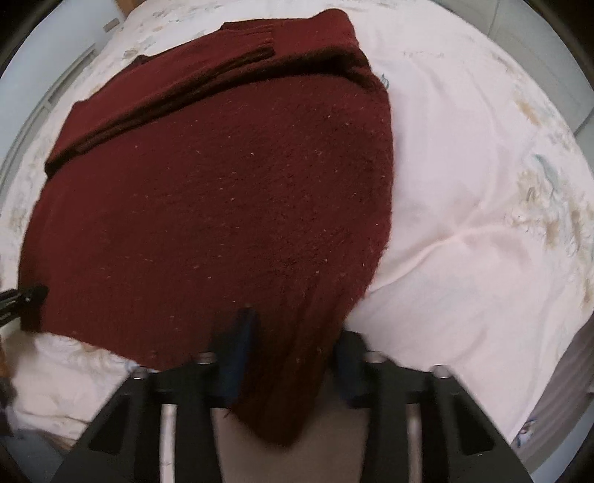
Which has the larger depth value, pixel (427, 418) or pixel (390, 80)? Format: JSON
=> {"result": "pixel (390, 80)"}
distance from camera to pixel (382, 189)? Report lengths in centimetres. Format: JSON
=> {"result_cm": 12.4}
Looking at this photo, what's the depth of pixel (401, 220)? Report lengths in centimetres. Format: JSON
=> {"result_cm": 12.7}
What distance separates pixel (477, 251) from pixel (390, 80)? Report lengths in centimetres. Format: JSON
=> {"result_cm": 17.0}
Depth to pixel (366, 172), please. Report lengths in centimetres. Format: JSON
=> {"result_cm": 12.8}
Between pixel (401, 220) and pixel (366, 172), what's the distance? Report lengths in centimetres. Format: JSON
=> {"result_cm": 3.6}
